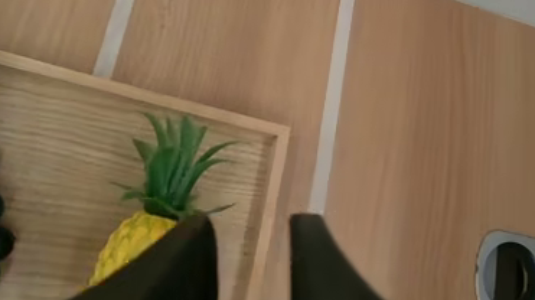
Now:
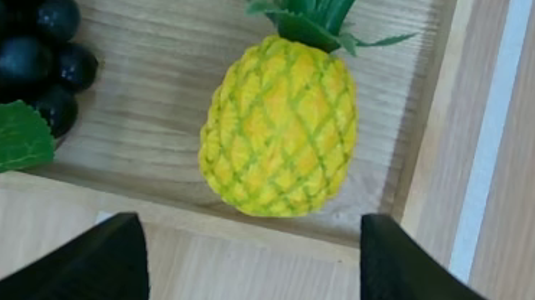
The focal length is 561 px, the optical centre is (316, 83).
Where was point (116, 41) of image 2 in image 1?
[28, 220]
